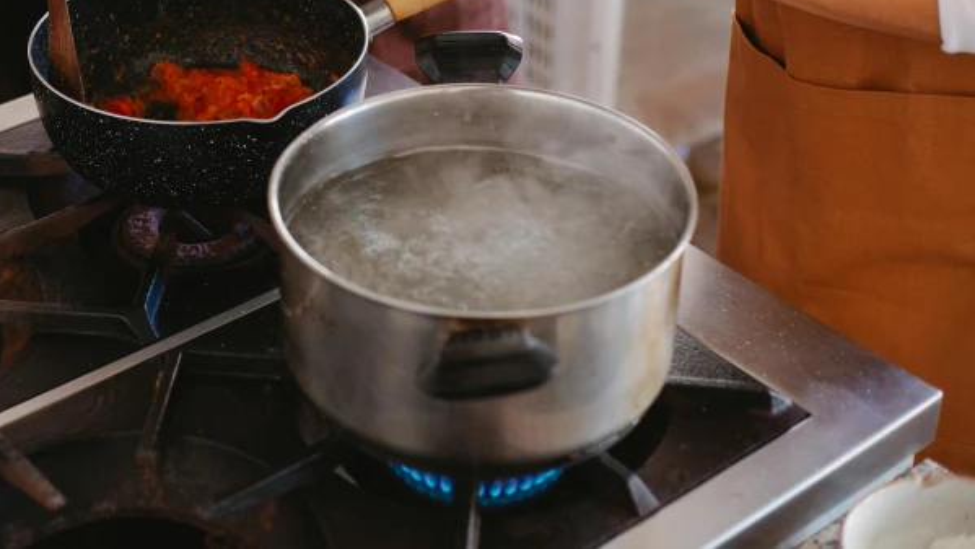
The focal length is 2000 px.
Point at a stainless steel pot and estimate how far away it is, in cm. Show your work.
Location: (480, 352)
Endpoints: (285, 248), (673, 342)
Apparent span = √((673 − 285)² + (342 − 248)²) = 399 px
Actual span ≈ 22.4 cm
Depth = focal length × actual span / apparent span = 2000 × 22.4 / 399 = 112.3 cm
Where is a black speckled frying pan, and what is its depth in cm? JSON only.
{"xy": [218, 41], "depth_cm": 154.7}
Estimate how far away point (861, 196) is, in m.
1.477
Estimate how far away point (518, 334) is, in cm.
107.6
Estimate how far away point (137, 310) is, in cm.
130.7
